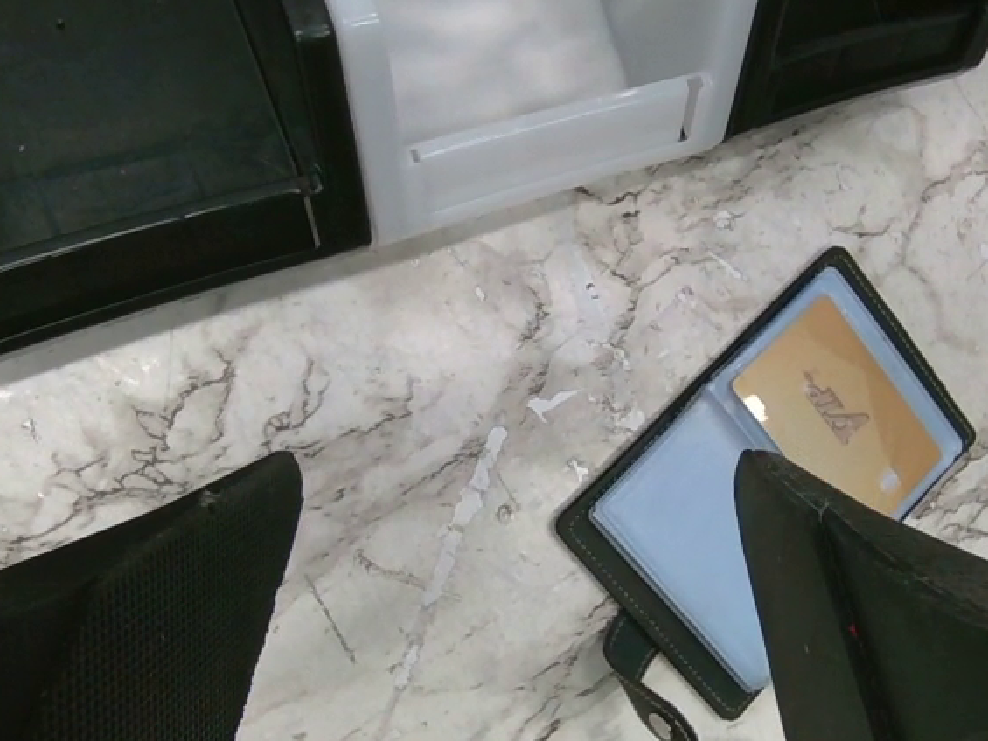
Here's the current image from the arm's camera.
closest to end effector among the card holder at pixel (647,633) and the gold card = The card holder.
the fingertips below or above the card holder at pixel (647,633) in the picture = Above.
